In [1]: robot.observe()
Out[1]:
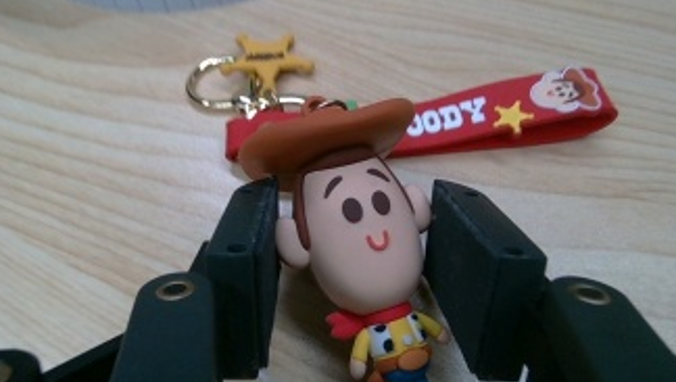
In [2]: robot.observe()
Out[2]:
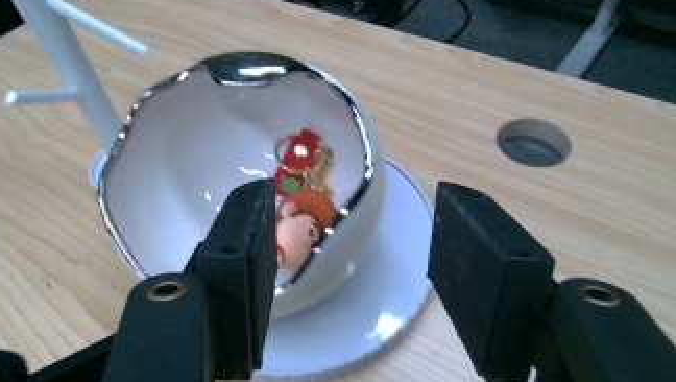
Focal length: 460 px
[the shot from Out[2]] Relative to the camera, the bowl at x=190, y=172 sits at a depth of 261 millimetres.
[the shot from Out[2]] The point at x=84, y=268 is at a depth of 284 millimetres.
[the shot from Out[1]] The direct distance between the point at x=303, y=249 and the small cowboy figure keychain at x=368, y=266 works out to 13 millimetres.
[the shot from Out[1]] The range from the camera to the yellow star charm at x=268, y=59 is 147 millimetres.
